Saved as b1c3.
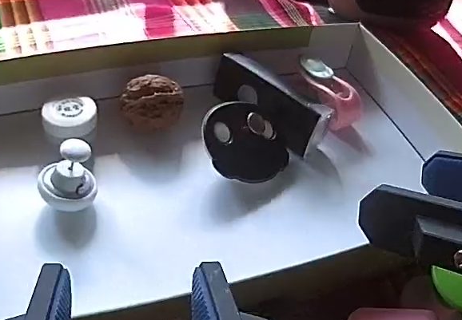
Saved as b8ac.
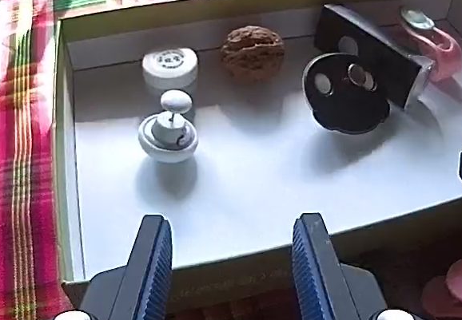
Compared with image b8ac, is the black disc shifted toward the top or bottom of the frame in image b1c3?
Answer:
bottom
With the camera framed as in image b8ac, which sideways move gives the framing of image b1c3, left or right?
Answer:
right
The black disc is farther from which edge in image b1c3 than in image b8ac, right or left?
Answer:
right
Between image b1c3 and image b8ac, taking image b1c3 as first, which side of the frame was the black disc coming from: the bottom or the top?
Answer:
the bottom
